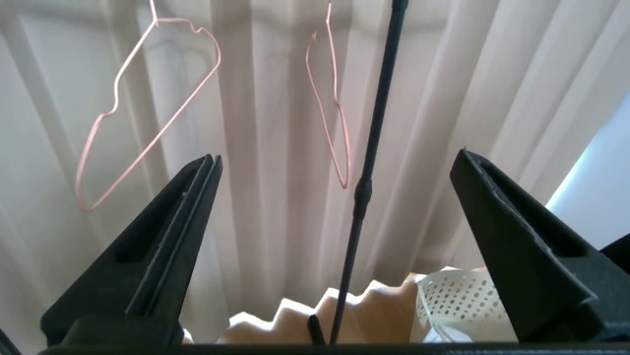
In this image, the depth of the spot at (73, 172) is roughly 29.0 in.
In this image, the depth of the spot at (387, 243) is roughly 47.9 in.
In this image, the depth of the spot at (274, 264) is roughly 43.0 in.
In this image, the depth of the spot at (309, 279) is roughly 46.8 in.
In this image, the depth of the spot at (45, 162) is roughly 28.1 in.
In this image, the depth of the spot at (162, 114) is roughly 25.2 in.
